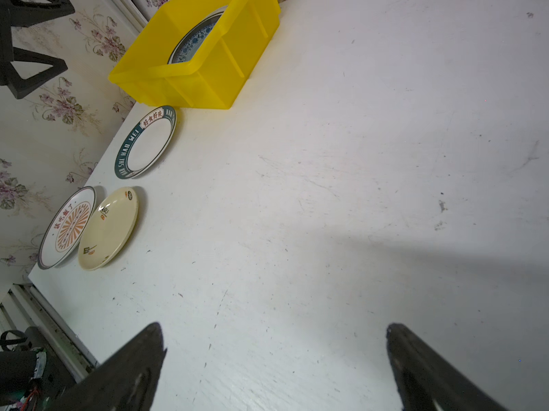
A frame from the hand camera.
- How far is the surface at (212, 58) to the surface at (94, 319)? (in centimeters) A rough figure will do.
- Somewhere around 42 centimeters.
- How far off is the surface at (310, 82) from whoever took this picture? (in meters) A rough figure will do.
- 0.35 meters from the camera.
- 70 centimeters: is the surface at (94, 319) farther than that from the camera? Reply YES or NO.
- NO.
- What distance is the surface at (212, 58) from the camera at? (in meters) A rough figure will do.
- Looks like 0.36 meters.
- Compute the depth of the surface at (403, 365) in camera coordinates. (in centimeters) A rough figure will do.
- Somewhere near 7 centimeters.
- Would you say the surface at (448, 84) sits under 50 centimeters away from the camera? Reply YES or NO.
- YES.
